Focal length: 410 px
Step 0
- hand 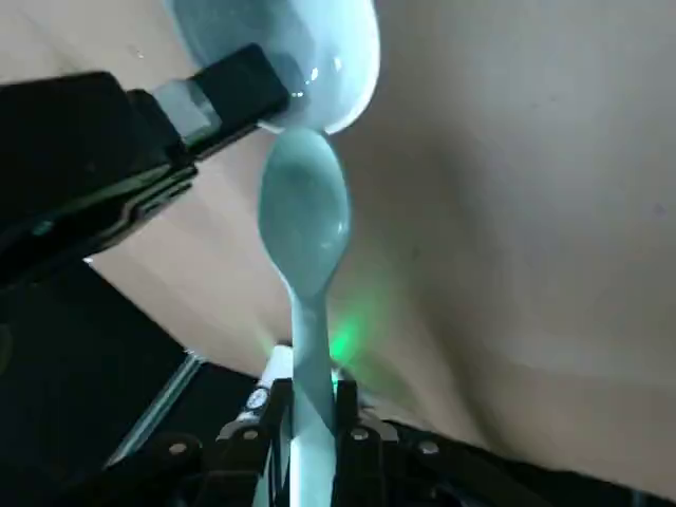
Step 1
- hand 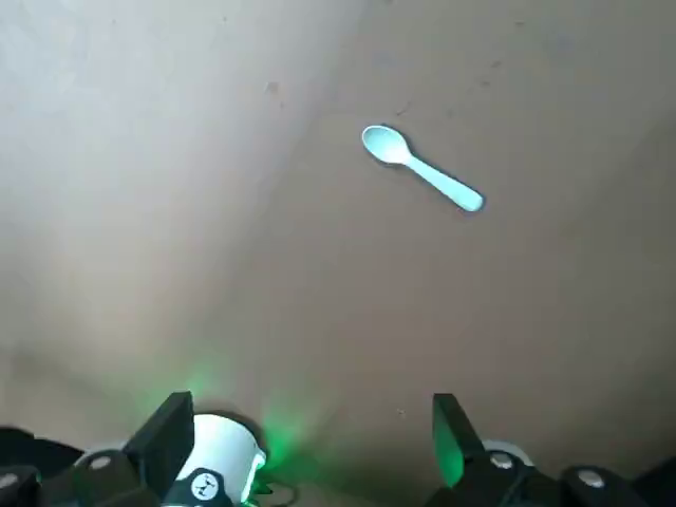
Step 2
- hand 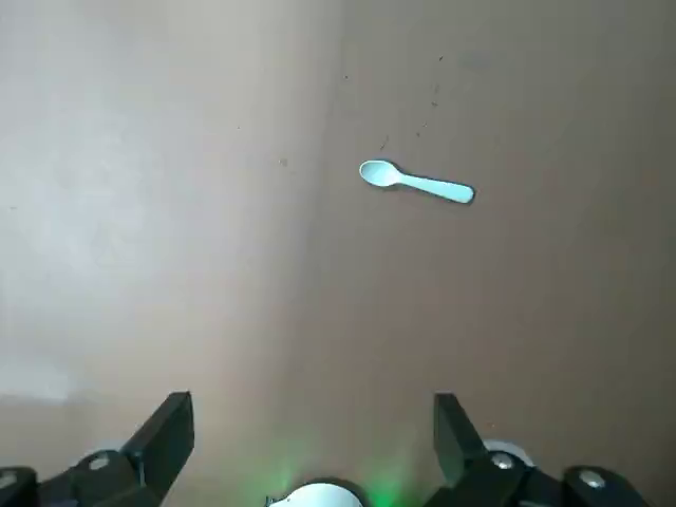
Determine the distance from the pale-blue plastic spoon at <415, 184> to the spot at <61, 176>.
roughly 48.9 cm
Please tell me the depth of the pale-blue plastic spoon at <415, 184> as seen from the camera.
roughly 55.6 cm
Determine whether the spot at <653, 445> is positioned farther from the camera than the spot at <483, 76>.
yes
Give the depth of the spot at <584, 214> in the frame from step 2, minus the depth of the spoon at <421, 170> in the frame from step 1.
11.1 cm
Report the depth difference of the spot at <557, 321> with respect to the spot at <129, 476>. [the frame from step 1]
roughly 45.4 cm
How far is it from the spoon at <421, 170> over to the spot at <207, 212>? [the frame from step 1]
roughly 25.9 cm
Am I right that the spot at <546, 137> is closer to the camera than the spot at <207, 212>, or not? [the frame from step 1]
yes
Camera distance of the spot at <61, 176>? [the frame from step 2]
roughly 56.2 cm
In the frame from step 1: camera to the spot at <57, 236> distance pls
roughly 52.3 cm
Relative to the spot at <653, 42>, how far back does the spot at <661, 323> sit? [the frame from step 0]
roughly 12.7 cm
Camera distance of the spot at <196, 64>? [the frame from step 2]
roughly 52.4 cm
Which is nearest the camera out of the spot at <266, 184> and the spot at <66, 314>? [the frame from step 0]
the spot at <266, 184>
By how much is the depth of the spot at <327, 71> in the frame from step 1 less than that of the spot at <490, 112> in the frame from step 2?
12.4 cm
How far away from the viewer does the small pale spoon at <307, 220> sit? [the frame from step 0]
roughly 14.3 cm
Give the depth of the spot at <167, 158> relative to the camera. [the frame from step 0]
roughly 17.8 cm
